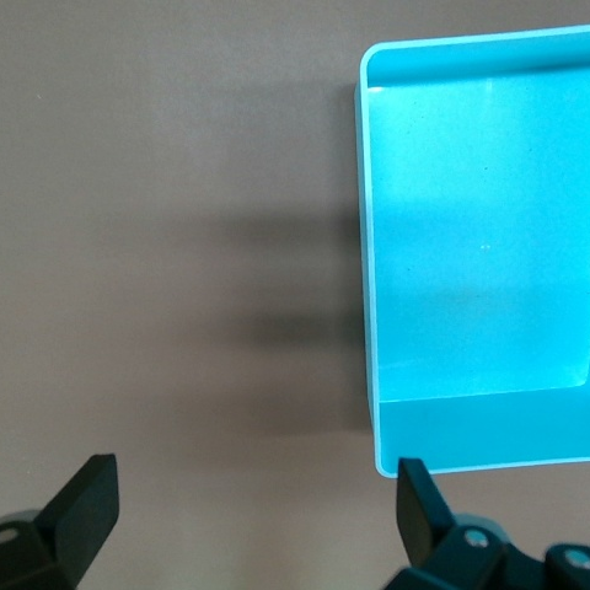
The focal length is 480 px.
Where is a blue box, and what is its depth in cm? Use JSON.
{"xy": [520, 154], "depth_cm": 40.3}
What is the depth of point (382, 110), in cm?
39.1
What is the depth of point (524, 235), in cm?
42.5
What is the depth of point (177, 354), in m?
0.459
